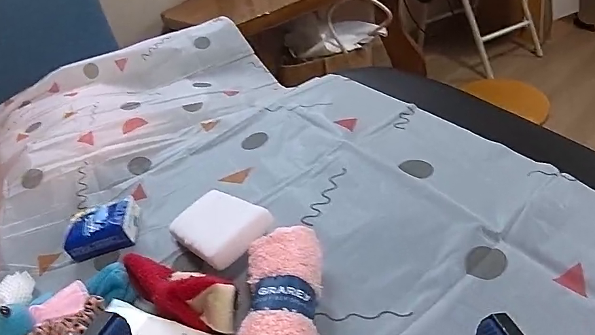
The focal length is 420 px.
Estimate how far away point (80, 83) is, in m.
0.67
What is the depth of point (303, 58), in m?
0.94
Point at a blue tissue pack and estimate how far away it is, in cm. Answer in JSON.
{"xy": [102, 230], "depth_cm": 35.7}
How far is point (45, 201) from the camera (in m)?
0.41
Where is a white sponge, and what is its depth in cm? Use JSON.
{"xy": [219, 226], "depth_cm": 31.7}
